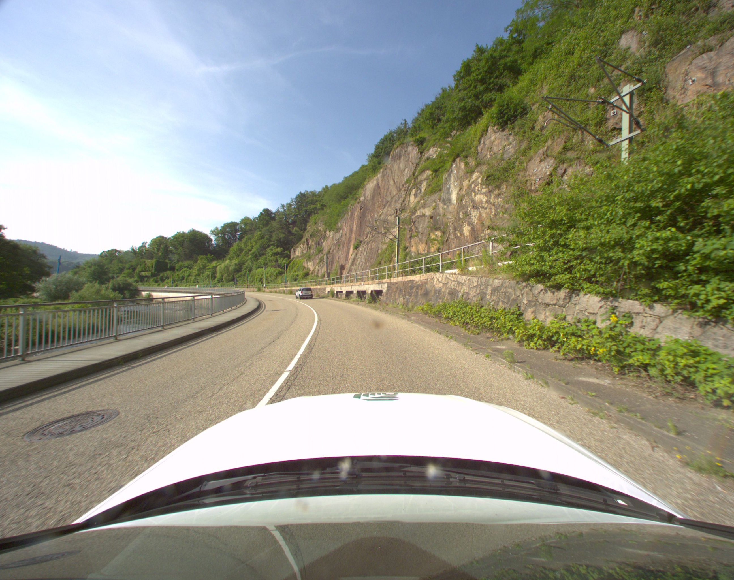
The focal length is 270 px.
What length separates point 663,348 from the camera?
12.3 feet

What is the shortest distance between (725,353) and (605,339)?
4.54 ft

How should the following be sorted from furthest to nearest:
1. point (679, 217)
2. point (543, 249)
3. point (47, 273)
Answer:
point (47, 273) > point (543, 249) > point (679, 217)

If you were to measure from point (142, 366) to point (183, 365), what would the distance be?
42.3 inches

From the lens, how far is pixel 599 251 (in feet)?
15.1

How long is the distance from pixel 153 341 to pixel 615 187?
11.5m

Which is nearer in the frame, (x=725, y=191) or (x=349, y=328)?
(x=725, y=191)

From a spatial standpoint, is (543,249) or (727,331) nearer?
(727,331)

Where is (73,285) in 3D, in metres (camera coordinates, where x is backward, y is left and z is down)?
(-67.54, 73.50, -0.64)

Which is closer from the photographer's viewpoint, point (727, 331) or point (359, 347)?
point (727, 331)

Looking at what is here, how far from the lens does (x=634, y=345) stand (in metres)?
4.01

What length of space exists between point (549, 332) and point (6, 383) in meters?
10.1

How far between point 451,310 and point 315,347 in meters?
5.54

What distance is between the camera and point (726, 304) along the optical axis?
3460 mm

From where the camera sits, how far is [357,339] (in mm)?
8461

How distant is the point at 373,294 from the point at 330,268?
4216 cm

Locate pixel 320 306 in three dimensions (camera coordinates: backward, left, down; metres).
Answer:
(-25.02, 4.67, 1.60)

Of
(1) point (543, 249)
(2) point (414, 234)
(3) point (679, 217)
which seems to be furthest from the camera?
(2) point (414, 234)

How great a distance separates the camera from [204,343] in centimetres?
909

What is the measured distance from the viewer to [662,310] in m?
4.17

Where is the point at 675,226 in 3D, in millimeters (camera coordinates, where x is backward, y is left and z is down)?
(-3585, -3959, -795)

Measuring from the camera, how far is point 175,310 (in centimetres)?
1153

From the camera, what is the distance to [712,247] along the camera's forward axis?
3.26 m
